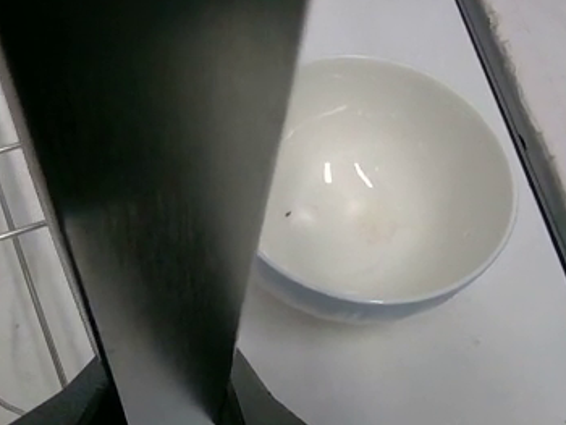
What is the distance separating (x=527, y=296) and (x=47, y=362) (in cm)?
22.5

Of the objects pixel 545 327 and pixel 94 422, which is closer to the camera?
pixel 94 422

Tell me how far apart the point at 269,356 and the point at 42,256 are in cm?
11.5

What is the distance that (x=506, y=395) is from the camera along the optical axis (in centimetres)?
28.5

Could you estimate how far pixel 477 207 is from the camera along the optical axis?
27.1 cm

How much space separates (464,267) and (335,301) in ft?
0.18

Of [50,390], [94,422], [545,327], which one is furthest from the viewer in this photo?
[545,327]

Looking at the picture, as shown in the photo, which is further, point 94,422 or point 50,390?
point 50,390

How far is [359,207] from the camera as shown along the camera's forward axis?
315mm

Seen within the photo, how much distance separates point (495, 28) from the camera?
398 millimetres

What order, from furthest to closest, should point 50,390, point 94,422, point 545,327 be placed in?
point 545,327 > point 50,390 > point 94,422

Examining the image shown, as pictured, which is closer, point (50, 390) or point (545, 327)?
point (50, 390)

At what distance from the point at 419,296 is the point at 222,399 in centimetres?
12.7

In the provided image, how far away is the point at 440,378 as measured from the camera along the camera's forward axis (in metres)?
0.28

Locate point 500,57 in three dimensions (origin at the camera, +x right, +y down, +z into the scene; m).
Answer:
(0.124, -0.088, 0.394)

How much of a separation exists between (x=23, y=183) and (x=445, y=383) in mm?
221

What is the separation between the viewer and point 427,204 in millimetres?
297

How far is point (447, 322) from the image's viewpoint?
299mm

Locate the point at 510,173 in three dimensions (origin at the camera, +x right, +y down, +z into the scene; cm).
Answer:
(8.9, -1.5, 26.6)

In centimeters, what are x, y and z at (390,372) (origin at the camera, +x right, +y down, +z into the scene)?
(4.7, 7.1, 28.2)

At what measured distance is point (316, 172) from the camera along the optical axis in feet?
1.04

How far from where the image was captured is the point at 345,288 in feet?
0.97

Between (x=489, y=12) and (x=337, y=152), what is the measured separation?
0.521 feet
